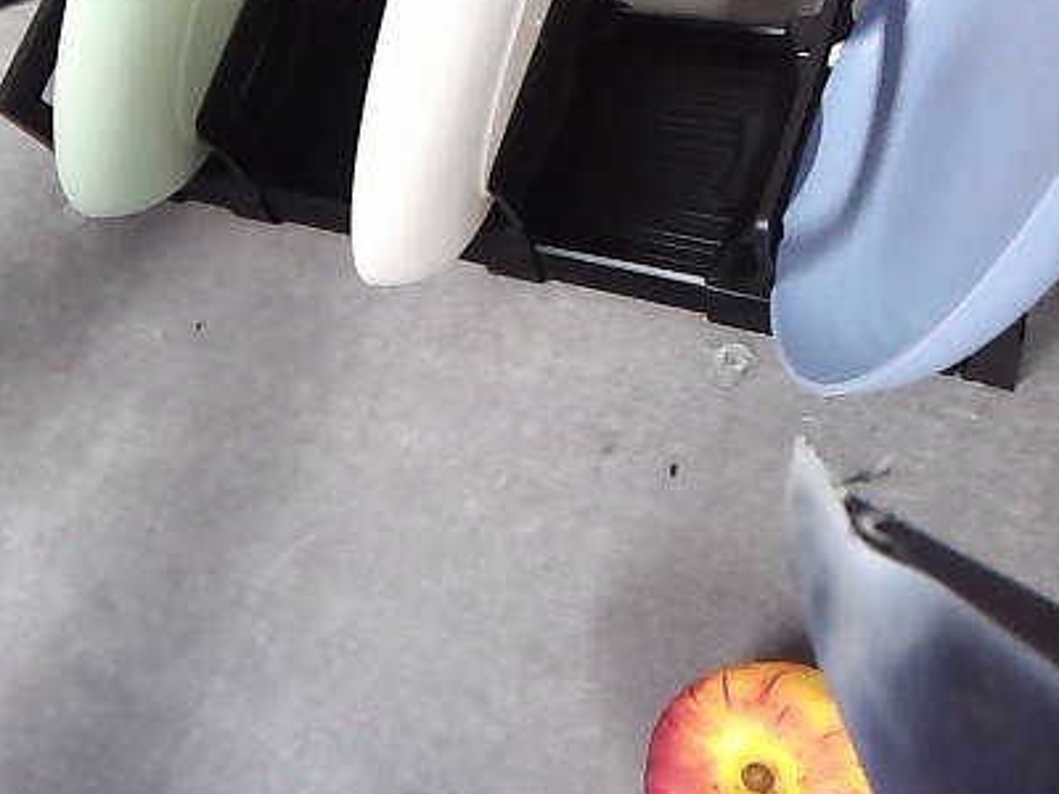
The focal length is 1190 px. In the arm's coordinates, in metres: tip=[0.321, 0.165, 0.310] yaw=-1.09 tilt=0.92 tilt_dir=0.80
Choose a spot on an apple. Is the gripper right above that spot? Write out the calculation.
Apple: at (763, 790)
Spot straight below the gripper: (707, 745)
Offset right in the picture ~ 0.013 m
Offset up in the picture ~ -0.011 m
Picture right, in the arm's axes = (cos(yaw), sin(yaw)) = (cos(-1.09), sin(-1.09)) = (0.462, -0.887)
Picture up, in the arm's axes = (-sin(yaw), cos(yaw)) = (0.887, 0.462)
Move = offset right * picture right + offset up * picture up = 0.013 * (0.462, -0.887) + (-0.011) * (0.887, 0.462) = (-0.004, -0.017) m
Target = tip + move = (0.321, 0.165) + (-0.004, -0.017) = (0.317, 0.148) m
Length of the move = sqrt((-0.004)**2 + (-0.017)**2) = 0.017 m
Lined up (within 0.02 m)? 0.017 < 0.02, so yes
